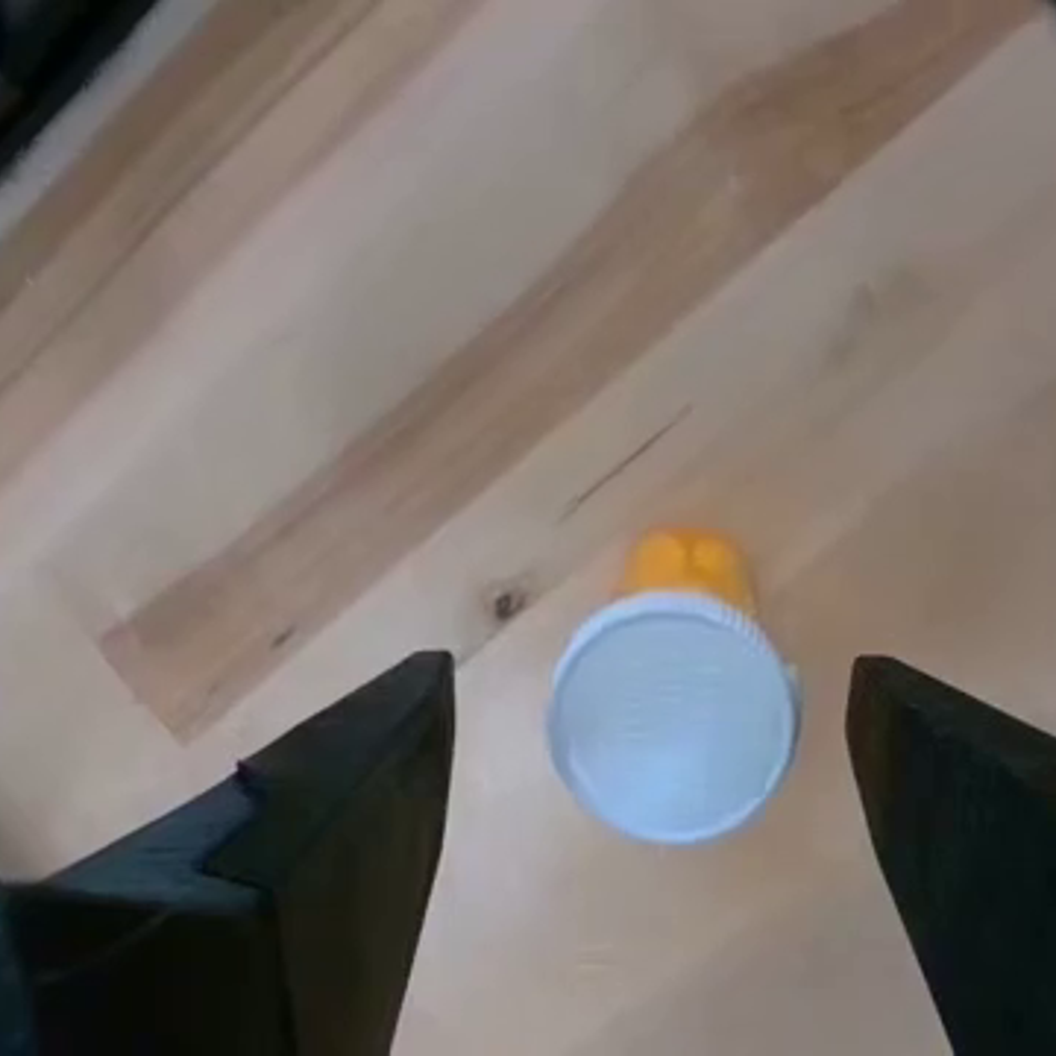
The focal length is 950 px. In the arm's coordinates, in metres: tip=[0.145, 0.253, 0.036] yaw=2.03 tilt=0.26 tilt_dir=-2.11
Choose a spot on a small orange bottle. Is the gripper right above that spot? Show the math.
Small orange bottle: pixel (664, 705)
Where the gripper would land: (673, 701)
Error right in the image: about 0.000 m
Error up in the image: about 0.003 m
Image right, in the arm's axes = (cos(yaw), sin(yaw)) = (cos(2.03), sin(2.03)) = (-0.443, 0.896)
Image up, in the arm's axes = (-sin(yaw), cos(yaw)) = (-0.896, -0.443)
Move = error right * image right + error up * image up = 0.000 * (-0.443, 0.896) + 0.003 * (-0.896, -0.443) = (-0.003, -0.001) m
Target = tip + move = (0.145, 0.253) + (-0.003, -0.001) = (0.142, 0.252) m
Distance to move = sqrt((-0.003)^2 + (-0.001)^2) = 0.003 m
Lined up (within 0.02 m)? 0.003 < 0.02, so yes
